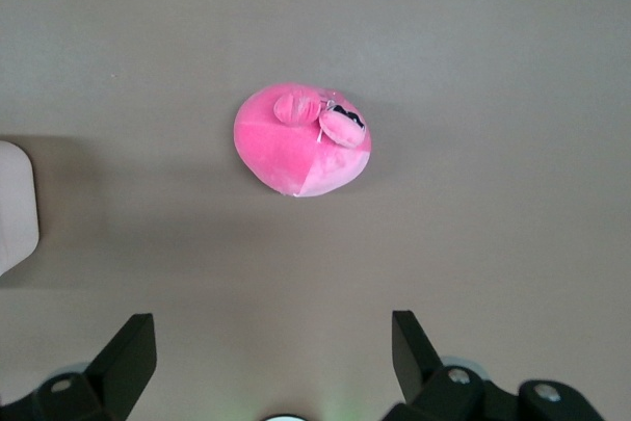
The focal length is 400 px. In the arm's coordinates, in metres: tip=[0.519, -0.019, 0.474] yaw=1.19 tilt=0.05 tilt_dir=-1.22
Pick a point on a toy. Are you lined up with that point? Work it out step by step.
Toy: at (301, 137)
Where the gripper would land: (300, 179)
Offset right in the image: about 0.002 m
Offset up in the image: about 0.054 m
Image right, in the arm's axes = (cos(yaw), sin(yaw)) = (cos(1.19), sin(1.19)) = (0.372, 0.928)
Image up, in the arm's axes = (-sin(yaw), cos(yaw)) = (-0.928, 0.372)
Move = offset right * image right + offset up * image up = 0.002 * (0.372, 0.928) + 0.054 * (-0.928, 0.372) = (-0.049, 0.022) m
Goal = tip + move = (0.519, -0.019) + (-0.049, 0.022) = (0.470, 0.003) m
Length of the move = sqrt((-0.049)^2 + 0.022^2) = 0.054 m
Lined up (within 0.02 m)? 0.054 >= 0.02, so no
